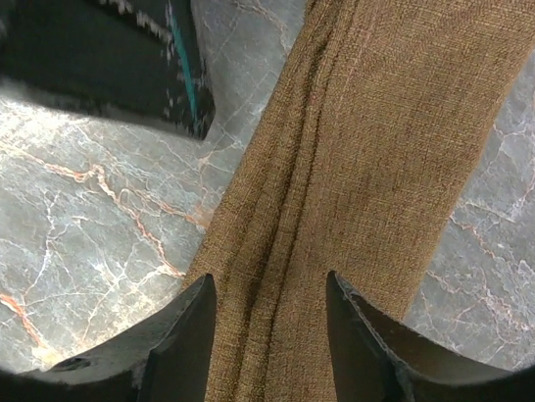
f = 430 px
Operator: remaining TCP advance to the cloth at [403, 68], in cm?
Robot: About 6.3 cm.
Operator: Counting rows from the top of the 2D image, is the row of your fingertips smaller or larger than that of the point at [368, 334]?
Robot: The row number is smaller for the fingertips.
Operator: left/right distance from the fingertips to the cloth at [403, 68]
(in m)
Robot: Around 0.048 m to the right.
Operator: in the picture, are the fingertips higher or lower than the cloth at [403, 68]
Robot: The fingertips are lower in the picture.
